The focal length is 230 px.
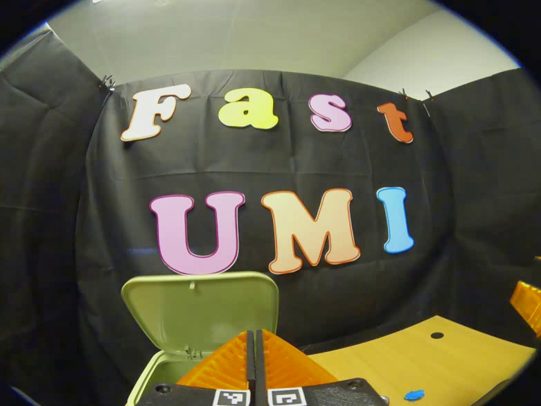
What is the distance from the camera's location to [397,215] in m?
0.747

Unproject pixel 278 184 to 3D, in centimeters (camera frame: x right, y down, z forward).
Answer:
(2.5, -6.9, 71.7)

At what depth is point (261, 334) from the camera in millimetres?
118

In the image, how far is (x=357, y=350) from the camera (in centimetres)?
52.6

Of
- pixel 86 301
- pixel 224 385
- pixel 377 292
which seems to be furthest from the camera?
pixel 377 292

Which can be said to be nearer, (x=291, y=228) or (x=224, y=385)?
(x=224, y=385)

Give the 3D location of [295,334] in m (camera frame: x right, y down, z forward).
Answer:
(0.098, 0.519, 0.634)

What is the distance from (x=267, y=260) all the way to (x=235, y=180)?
0.990ft

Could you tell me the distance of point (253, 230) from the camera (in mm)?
662

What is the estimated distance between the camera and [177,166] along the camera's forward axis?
66.7 cm

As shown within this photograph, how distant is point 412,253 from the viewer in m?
0.731

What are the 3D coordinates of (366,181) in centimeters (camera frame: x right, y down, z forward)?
(36.1, -9.7, 77.1)

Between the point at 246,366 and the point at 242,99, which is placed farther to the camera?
the point at 242,99

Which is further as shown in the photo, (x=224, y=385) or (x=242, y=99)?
(x=242, y=99)

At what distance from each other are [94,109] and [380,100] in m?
1.305

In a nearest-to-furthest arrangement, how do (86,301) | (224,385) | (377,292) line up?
(224,385) < (86,301) < (377,292)

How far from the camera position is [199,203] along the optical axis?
0.652 m

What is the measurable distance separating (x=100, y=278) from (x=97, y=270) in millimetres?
36

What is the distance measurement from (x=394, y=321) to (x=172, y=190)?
41.76 inches

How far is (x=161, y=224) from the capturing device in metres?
0.615

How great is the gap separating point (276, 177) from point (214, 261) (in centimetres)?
36.6

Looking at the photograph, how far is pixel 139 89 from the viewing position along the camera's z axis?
723mm

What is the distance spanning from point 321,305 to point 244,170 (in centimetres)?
58.0
